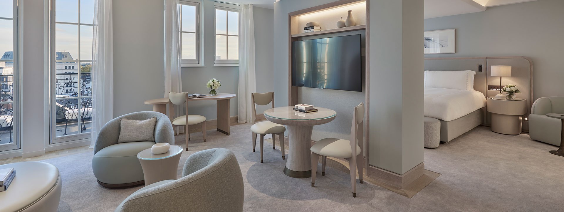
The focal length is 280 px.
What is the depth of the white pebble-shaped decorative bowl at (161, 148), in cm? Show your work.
Edges: (150, 149), (170, 146)
Actual size ≈ 17.4 cm
Size in the image = √((170 − 150)² + (149 − 146)²) = 20 px
Distance from the camera = focal length × actual size / size in the image = 280 × 17.4 / 20 = 243.6 cm
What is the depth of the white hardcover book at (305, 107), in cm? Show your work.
Edges: (294, 105), (313, 108)
Actual size ≈ 22.0 cm
Size in the image = √((313 − 294)² + (108 − 105)²) = 19 px
Distance from the camera = focal length × actual size / size in the image = 280 × 22.0 / 19 = 324.2 cm
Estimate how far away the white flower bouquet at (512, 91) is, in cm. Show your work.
Edges: (505, 85), (514, 99)
Actual size ≈ 29.5 cm
Size in the image = √((514 − 505)² + (99 − 85)²) = 17 px
Distance from the camera = focal length × actual size / size in the image = 280 × 29.5 / 17 = 485.9 cm
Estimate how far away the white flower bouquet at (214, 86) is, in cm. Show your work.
Edges: (213, 78), (213, 95)
Actual size ≈ 30.6 cm
Size in the image = 95 − 78 = 17 px
Distance from the camera = focal length × actual size / size in the image = 280 × 30.6 / 17 = 504.0 cm
